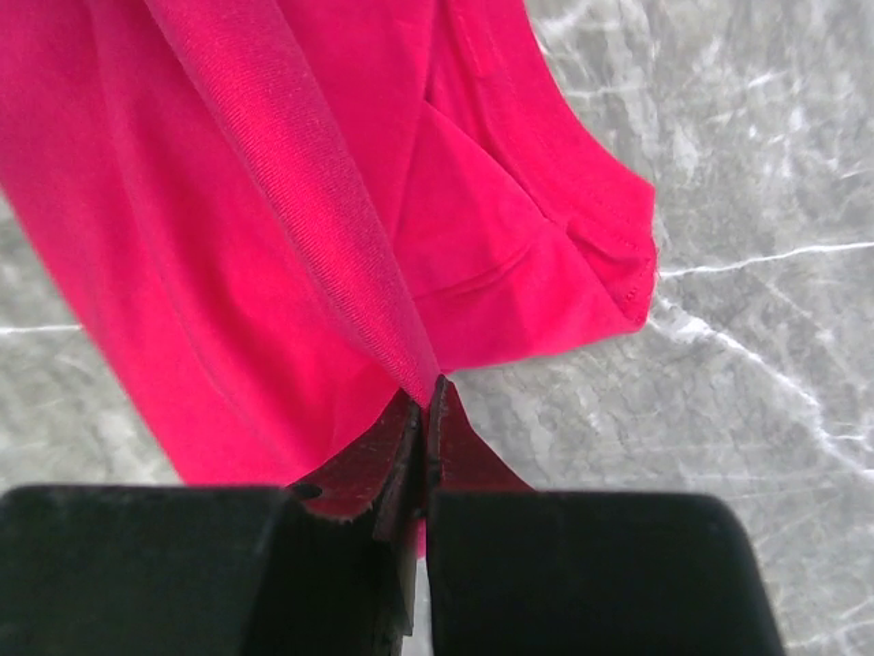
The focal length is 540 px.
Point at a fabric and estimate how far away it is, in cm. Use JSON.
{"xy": [302, 208], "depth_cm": 12.5}
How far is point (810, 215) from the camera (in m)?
0.233
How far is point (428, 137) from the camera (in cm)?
20.3
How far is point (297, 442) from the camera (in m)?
0.198
